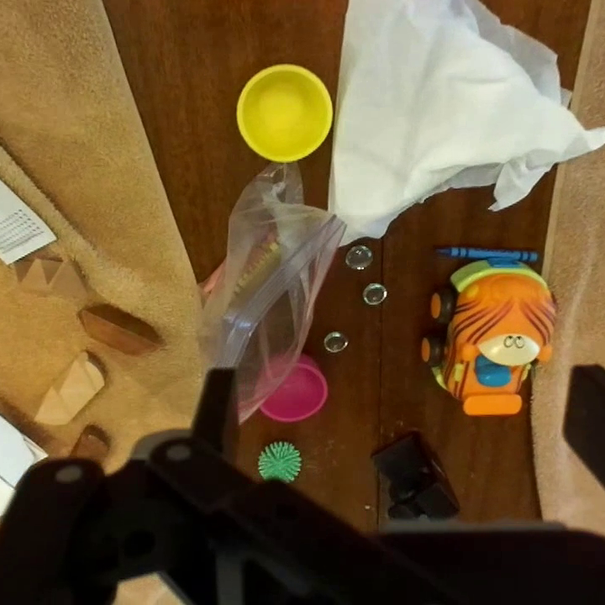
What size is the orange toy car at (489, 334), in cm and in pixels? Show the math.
Real size: about 12.6 cm
Edge pixels: (471, 414), (506, 260)
Size in the image = sqrt((506 - 471)^2 + (414 - 260)^2) = 158 px
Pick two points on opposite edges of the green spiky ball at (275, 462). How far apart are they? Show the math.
Real size: about 3.9 cm
Edge pixels: (258, 462), (301, 462)
Size in the image = 301 - 258 = 43 px
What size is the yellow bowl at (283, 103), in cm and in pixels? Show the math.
Real size: about 6.0 cm
Edge pixels: (284, 64), (284, 161)
Size in the image = 161 - 64 = 97 px
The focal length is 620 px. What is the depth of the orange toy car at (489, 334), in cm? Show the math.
Distance from the camera = focal length * real size / size in the image = 620 * 12.6 / 158 = 49.4 cm
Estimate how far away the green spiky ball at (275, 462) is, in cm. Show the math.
Distance from the camera = focal length * real size / size in the image = 620 * 3.9 / 43 = 56.2 cm
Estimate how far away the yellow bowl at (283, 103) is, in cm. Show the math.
Distance from the camera = focal length * real size / size in the image = 620 * 6.0 / 97 = 38.4 cm
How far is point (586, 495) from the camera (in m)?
0.641
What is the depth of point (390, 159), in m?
0.428
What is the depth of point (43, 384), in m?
0.499
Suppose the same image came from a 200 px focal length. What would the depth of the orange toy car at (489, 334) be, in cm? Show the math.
Distance from the camera = focal length * real size / size in the image = 200 * 12.6 / 158 = 15.9 cm
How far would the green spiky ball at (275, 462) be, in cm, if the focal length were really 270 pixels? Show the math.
Distance from the camera = focal length * real size / size in the image = 270 * 3.9 / 43 = 24.5 cm
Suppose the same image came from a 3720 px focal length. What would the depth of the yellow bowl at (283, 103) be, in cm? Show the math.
Distance from the camera = focal length * real size / size in the image = 3720 * 6.0 / 97 = 230.1 cm
